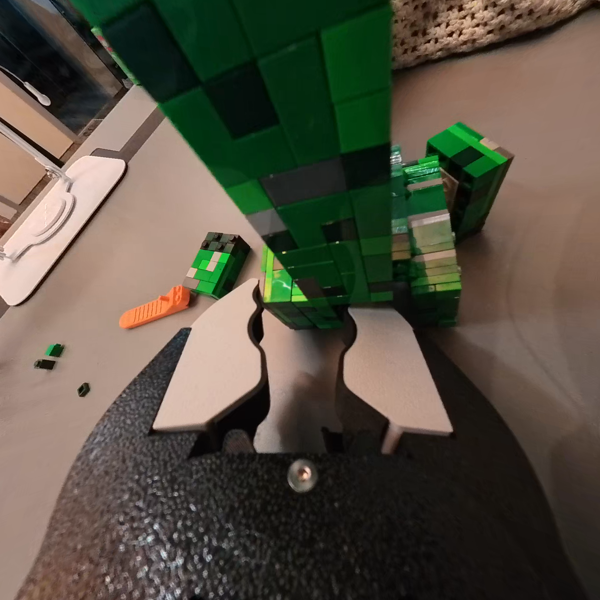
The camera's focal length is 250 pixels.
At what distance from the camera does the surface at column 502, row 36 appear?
180 mm
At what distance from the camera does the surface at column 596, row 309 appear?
110 mm
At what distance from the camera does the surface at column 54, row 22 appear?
2275 mm
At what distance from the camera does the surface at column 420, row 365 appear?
78 mm
